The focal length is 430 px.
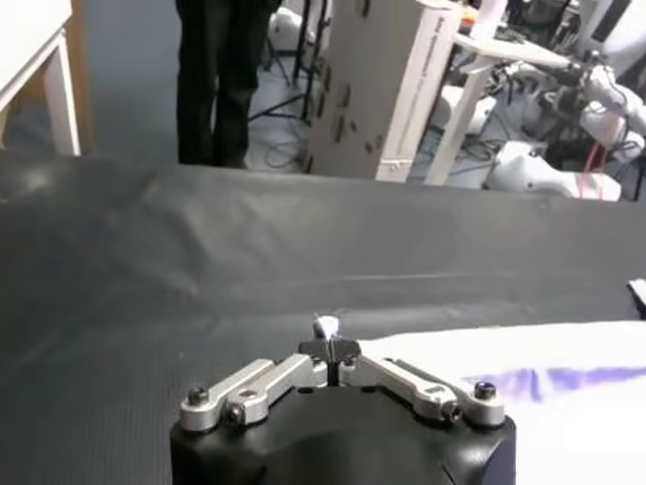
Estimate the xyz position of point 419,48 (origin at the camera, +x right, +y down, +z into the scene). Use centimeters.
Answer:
(24.0, -48.6, 108.8)

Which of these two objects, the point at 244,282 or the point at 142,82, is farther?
the point at 142,82

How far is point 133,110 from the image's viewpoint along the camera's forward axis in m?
2.202

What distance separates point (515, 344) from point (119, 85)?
2.647 m

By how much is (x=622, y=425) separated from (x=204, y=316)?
28.3 centimetres

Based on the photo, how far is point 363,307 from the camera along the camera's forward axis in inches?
12.92

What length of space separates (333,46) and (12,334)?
1.603 metres

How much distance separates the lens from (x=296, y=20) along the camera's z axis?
3.235m

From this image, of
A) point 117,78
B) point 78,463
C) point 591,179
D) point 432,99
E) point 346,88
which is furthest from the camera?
point 117,78

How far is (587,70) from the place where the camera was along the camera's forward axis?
4.820 feet

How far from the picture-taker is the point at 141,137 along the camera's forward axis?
1.999 metres

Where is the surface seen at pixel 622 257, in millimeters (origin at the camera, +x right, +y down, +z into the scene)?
(324, 16, 473)

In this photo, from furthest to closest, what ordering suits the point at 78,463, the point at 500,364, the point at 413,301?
the point at 413,301 → the point at 500,364 → the point at 78,463

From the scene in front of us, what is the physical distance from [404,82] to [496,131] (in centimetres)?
216.0

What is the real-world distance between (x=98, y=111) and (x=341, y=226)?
7.046 feet

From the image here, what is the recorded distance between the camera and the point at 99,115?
2.088 meters

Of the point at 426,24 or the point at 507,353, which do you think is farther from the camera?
the point at 426,24

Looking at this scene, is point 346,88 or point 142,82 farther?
point 142,82

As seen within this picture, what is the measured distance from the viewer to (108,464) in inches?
8.16

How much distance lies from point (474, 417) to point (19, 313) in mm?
264

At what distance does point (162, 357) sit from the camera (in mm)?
258

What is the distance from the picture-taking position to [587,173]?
1.909m

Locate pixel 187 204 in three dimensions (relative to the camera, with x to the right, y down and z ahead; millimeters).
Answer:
(-119, -33, 376)
